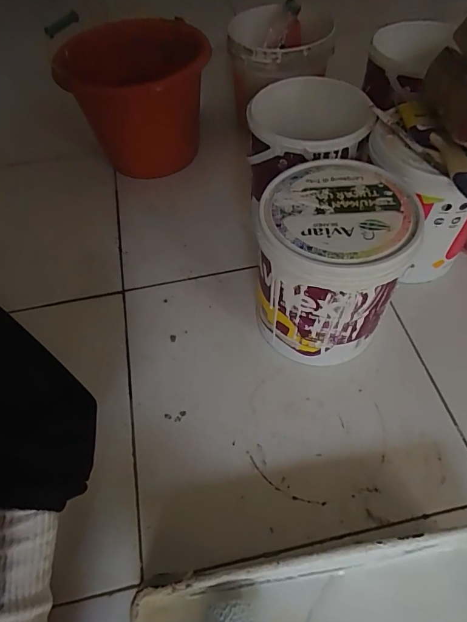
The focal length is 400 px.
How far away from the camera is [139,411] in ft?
1.75

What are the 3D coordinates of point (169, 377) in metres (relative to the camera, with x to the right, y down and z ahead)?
(-0.090, 0.093, 0.563)

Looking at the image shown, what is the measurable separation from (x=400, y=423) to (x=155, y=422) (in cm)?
31.2

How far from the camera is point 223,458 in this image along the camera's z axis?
19.47 inches

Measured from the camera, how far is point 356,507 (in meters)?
0.46

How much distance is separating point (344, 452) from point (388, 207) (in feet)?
0.95

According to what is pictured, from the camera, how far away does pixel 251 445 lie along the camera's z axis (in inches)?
19.73

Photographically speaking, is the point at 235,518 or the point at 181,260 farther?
the point at 181,260

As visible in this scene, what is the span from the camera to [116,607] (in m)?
0.41

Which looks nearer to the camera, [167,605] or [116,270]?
[167,605]

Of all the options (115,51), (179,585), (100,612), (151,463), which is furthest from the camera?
(115,51)

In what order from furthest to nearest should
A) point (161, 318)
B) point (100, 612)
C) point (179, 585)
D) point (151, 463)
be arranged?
1. point (161, 318)
2. point (151, 463)
3. point (100, 612)
4. point (179, 585)

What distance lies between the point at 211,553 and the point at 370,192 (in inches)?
17.09

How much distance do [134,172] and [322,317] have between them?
541 millimetres

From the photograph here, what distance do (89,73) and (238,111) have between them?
0.30 m

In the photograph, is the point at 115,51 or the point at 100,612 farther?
the point at 115,51

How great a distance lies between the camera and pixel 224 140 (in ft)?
3.02

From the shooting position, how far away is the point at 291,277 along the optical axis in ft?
1.41

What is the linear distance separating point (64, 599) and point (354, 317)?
43.4 cm

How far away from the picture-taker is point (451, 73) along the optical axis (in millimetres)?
494

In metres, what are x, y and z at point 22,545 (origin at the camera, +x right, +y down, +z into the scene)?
(-0.162, 0.180, 0.308)

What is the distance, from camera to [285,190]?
46.6 cm

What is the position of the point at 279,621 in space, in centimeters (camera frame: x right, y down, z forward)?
(4.3, 29.1, 37.9)
